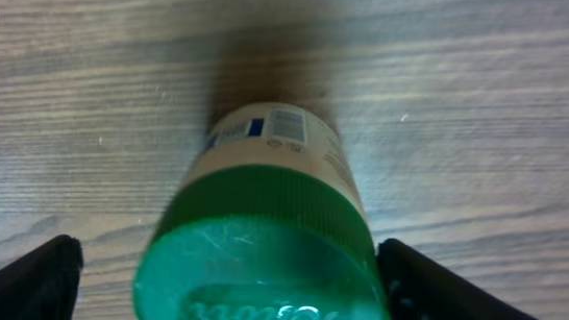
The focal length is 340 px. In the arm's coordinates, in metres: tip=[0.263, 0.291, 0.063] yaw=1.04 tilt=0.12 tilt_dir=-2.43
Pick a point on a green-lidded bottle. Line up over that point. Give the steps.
Green-lidded bottle: pixel (261, 255)
Where the gripper would land: (235, 255)
Offset right in the picture ≈ 0.008 m
Offset up in the picture ≈ 0.014 m
Picture right, in the arm's axes = (cos(yaw), sin(yaw)) = (cos(1.04), sin(1.04)) = (0.506, 0.862)
Picture up, in the arm's axes = (-sin(yaw), cos(yaw)) = (-0.862, 0.506)
Move = offset right × picture right + offset up × picture up = 0.008 × (0.506, 0.862) + 0.014 × (-0.862, 0.506) = (-0.008, 0.014) m
New position = tip + move = (0.263, 0.291) + (-0.008, 0.014) = (0.255, 0.305) m
Distance to move = √((-0.008)² + 0.014²) = 0.016 m
Already lined up (within 0.02 m)? 0.016 < 0.02, so yes
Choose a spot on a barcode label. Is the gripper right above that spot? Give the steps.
Barcode label: pixel (288, 128)
Where the gripper would land: (235, 255)
Offset right in the picture ≈ 0.014 m
Offset up in the picture ≈ 0.023 m
Picture right, in the arm's axes = (cos(yaw), sin(yaw)) = (cos(1.04), sin(1.04)) = (0.506, 0.862)
Picture up, in the arm's axes = (-sin(yaw), cos(yaw)) = (-0.862, 0.506)
Move = offset right × picture right + offset up × picture up = 0.014 × (0.506, 0.862) + 0.023 × (-0.862, 0.506) = (-0.013, 0.024) m
New position = tip + move = (0.263, 0.291) + (-0.013, 0.024) = (0.250, 0.315) m
Distance to move = √((-0.013)² + 0.024²) = 0.027 m
Lined up (within 0.02 m)? 0.027 ≥ 0.02, so no
